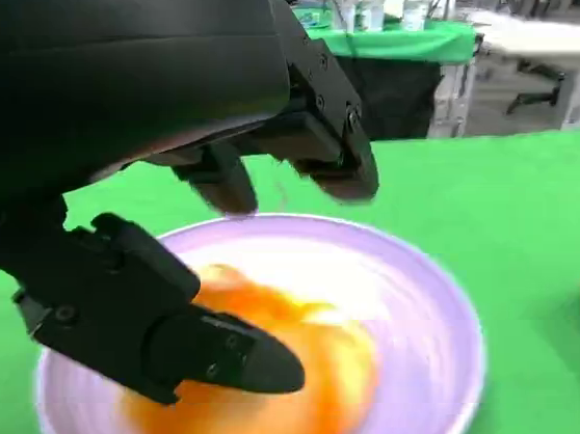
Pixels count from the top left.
Can the camera see the plate right now? yes
What depth does the camera see the point at (423,263) at? Roughly is fine. about 22 centimetres
Looking at this photo, what's the depth of the point at (562,114)? Roughly is fine. about 99 centimetres
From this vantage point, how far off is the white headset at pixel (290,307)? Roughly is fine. not visible
